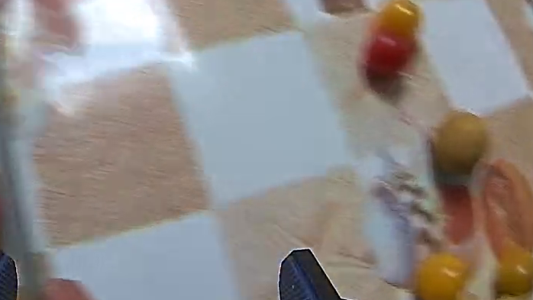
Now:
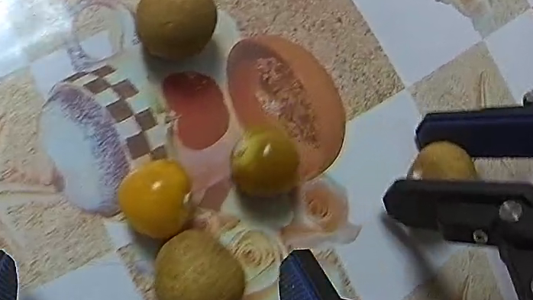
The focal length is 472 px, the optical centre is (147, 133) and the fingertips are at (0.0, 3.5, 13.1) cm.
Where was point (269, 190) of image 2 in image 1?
[503, 278]
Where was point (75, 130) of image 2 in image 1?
[386, 220]
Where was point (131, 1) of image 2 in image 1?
[421, 121]
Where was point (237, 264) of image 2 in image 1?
out of view
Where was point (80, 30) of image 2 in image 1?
[388, 139]
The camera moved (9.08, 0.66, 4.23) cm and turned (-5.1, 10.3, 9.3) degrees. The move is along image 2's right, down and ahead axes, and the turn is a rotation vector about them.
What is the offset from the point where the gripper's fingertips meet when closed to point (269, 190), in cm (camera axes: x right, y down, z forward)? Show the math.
In image 1: (503, 278)
Lens distortion: too large to triangulate
Depth by eye ~ 13.8 cm
Right of the camera = (x - centre x) * depth / focal length = (269 - 147) * 13.8 / 472 = 3.6 cm
Down from the camera = (y - centre y) * depth / focal length = (190 - 133) * 13.8 / 472 = 1.7 cm
Offset = (right, down, depth) - fingertips = (3.6, 1.7, 13.8) - (0.0, 3.5, 13.1) = (3.6, -1.8, 0.7) cm
Between the fingers? maybe
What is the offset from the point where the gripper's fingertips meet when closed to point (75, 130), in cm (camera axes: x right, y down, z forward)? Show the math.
In image 1: (386, 220)
Lens distortion: too large to triangulate
Depth by eye ~ 14.8 cm
Right of the camera = (x - centre x) * depth / focal length = (75 - 147) * 14.8 / 472 = -2.3 cm
Down from the camera = (y - centre y) * depth / focal length = (130 - 133) * 14.8 / 472 = -0.1 cm
Offset = (right, down, depth) - fingertips = (-2.3, -0.1, 14.8) - (0.0, 3.5, 13.1) = (-2.3, -3.6, 1.7) cm
Between the fingers? no
